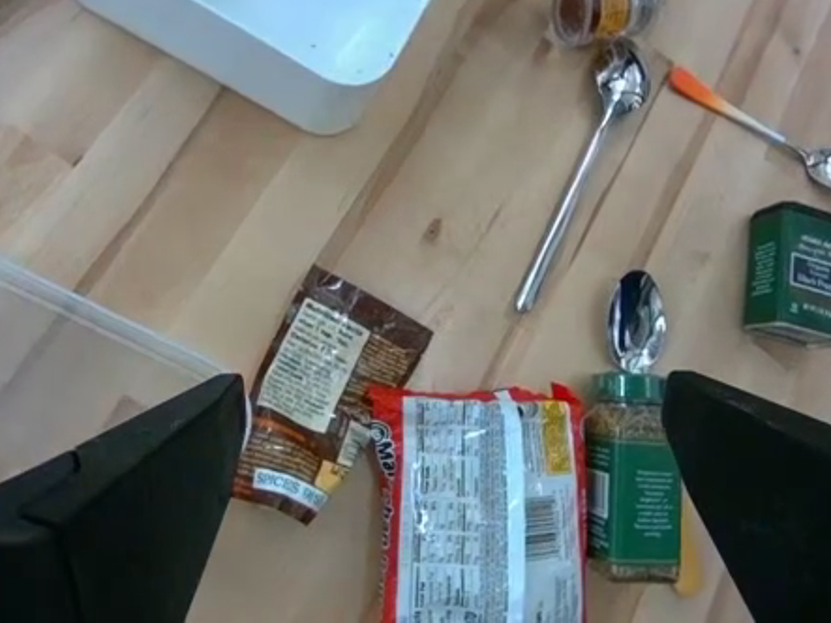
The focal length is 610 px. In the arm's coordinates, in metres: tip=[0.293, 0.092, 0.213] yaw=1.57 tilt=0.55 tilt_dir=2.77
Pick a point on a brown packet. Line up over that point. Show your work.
Brown packet: pixel (347, 344)
Going straight down, the gripper lands at: (333, 394)
Error right in the picture ≈ 0.008 m
Error up in the picture ≈ 0.026 m
Picture right, in the arm's axes = (cos(yaw), sin(yaw)) = (cos(1.57), sin(1.57)) = (0.001, 1.000)
Picture up, in the arm's axes = (-sin(yaw), cos(yaw)) = (-1.000, 0.001)
Move = error right × picture right + error up × picture up = 0.008 × (0.001, 1.000) + 0.026 × (-1.000, 0.001) = (-0.026, 0.008) m
Target = tip + move = (0.293, 0.092) + (-0.026, 0.008) = (0.267, 0.100) m
Distance to move = √((-0.026)² + 0.008²) = 0.027 m
Lined up before moving (within 0.02 m)? 0.027 ≥ 0.02, so no
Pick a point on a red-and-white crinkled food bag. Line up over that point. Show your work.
Red-and-white crinkled food bag: pixel (477, 451)
Going straight down, the gripper lands at: (333, 394)
Error right in the picture ≈ 0.072 m
Error up in the picture ≈ -0.030 m
Picture right, in the arm's axes = (cos(yaw), sin(yaw)) = (cos(1.57), sin(1.57)) = (0.001, 1.000)
Picture up, in the arm's axes = (-sin(yaw), cos(yaw)) = (-1.000, 0.001)
Move = error right × picture right + error up × picture up = 0.072 × (0.001, 1.000) + (-0.030) × (-1.000, 0.001) = (0.030, 0.072) m
Target = tip + move = (0.293, 0.092) + (0.030, 0.072) = (0.323, 0.164) m
Distance to move = √(0.030² + 0.072²) = 0.078 m
Lined up before moving (within 0.02 m)? 0.078 ≥ 0.02, so no
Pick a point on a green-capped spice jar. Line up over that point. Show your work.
Green-capped spice jar: pixel (634, 494)
Going straight down, the gripper lands at: (333, 394)
Error right in the picture ≈ 0.154 m
Error up in the picture ≈ -0.053 m
Picture right, in the arm's axes = (cos(yaw), sin(yaw)) = (cos(1.57), sin(1.57)) = (0.001, 1.000)
Picture up, in the arm's axes = (-sin(yaw), cos(yaw)) = (-1.000, 0.001)
Move = error right × picture right + error up × picture up = 0.154 × (0.001, 1.000) + (-0.053) × (-1.000, 0.001) = (0.053, 0.154) m
Target = tip + move = (0.293, 0.092) + (0.053, 0.154) = (0.346, 0.246) m
Distance to move = √(0.053² + 0.154²) = 0.163 m
Lined up before moving (within 0.02 m)? 0.163 ≥ 0.02, so no
